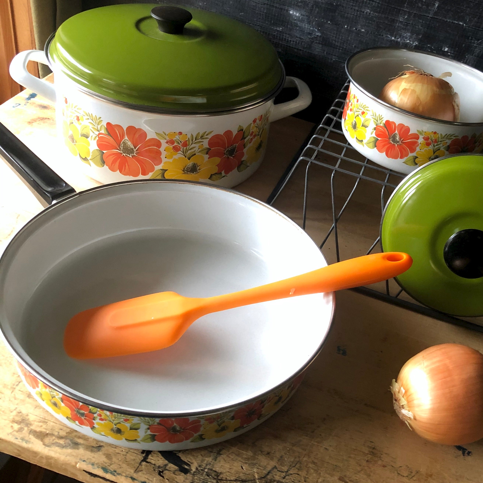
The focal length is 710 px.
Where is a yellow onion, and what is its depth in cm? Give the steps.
Position in the image: (422, 95)
Opposite edges: (385, 85), (458, 105)
Span in pixels = √((458 − 385)² + (105 − 85)²) = 76 px
Actual span ≈ 7.4 cm
Depth = focal length × actual span ÷ span in pixels = 710 × 7.4 ÷ 76 = 69.1 cm
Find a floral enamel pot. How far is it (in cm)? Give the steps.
Position in the image: (162, 93)
Opposite edges: (10, 71), (307, 105)
Span in pixels = √((307 − 10)² + (105 − 71)²) = 299 px
Actual span ≈ 30.4 cm
Depth = focal length × actual span ÷ span in pixels = 710 × 30.4 ÷ 299 = 72.2 cm
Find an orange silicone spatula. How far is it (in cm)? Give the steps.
Position in the image: (182, 312)
Opposite edges: (64, 341), (411, 259)
Span in pixels = √((411 − 64)² + (341 − 259)²) = 357 px
Actual span ≈ 31.2 cm
Depth = focal length × actual span ÷ span in pixels = 710 × 31.2 ÷ 357 = 62.1 cm
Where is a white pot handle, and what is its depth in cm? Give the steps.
Position in the image: (28, 77)
Opposite edges: (17, 53), (52, 102)
Span in pixels = √((52 − 17)² + (102 − 53)²) = 60 px
Actual span ≈ 6.5 cm
Depth = focal length × actual span ÷ span in pixels = 710 × 6.5 ÷ 60 = 76.9 cm
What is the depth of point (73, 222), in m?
0.689
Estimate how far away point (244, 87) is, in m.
0.711
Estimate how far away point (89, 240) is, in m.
0.715
